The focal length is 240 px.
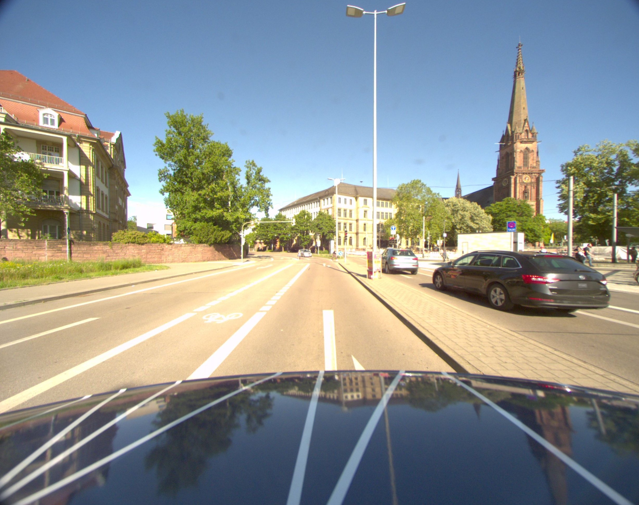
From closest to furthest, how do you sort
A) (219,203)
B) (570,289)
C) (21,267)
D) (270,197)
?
(570,289)
(21,267)
(219,203)
(270,197)

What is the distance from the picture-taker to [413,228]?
6173 centimetres

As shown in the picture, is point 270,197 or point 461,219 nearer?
point 270,197

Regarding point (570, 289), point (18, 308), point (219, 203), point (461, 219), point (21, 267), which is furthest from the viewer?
point (461, 219)

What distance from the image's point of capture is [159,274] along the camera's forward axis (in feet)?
52.5

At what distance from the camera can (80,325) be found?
5823mm

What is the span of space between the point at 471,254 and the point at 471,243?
3.01 ft

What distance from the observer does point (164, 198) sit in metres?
34.4

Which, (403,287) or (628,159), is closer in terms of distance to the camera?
(403,287)

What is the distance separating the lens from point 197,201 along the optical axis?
103 feet

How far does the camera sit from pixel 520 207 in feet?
249

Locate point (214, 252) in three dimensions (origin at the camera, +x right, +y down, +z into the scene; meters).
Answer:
(-14.13, 0.01, 32.30)

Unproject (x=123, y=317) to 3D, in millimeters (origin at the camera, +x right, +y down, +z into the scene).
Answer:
(-5155, 1718, 6358)

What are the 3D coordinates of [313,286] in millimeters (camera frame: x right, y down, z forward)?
(-256, 1535, 10851)

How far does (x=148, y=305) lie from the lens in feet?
25.7

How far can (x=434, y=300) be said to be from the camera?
7.53 metres

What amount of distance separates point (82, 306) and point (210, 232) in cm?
2422

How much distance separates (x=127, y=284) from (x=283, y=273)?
342 inches

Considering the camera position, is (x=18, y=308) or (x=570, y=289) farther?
(x=18, y=308)

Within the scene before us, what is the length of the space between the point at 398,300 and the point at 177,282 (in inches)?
475

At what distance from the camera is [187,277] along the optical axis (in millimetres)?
15808

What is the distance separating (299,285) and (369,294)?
404 centimetres

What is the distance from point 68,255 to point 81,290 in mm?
14703
